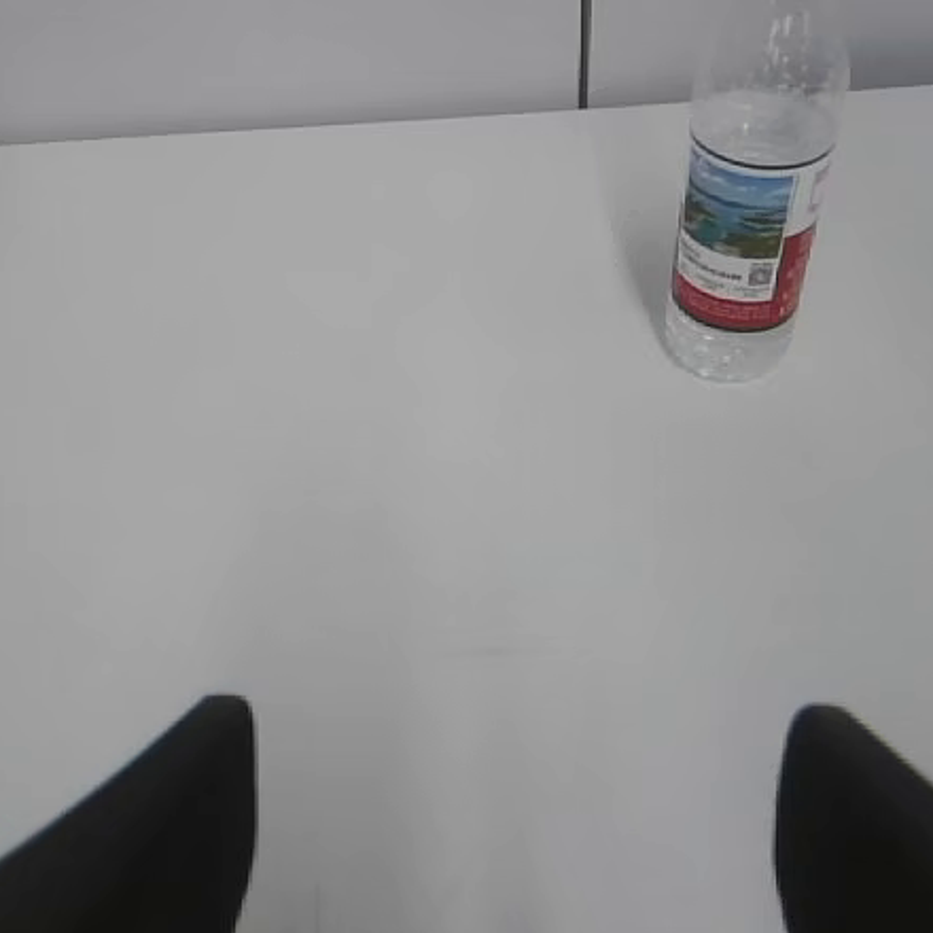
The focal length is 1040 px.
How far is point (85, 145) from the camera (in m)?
0.707
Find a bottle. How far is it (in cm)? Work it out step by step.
Location: (772, 83)
Endpoints: (691, 172), (819, 200)
Span in pixels = sqrt((819 - 691)^2 + (200 - 172)^2) = 131 px
Actual span ≈ 5.5 cm
Distance from the camera = focal length * actual span / span in pixels = 1040 * 5.5 / 131 = 43.7 cm
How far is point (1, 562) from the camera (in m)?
0.461
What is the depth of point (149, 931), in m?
0.086
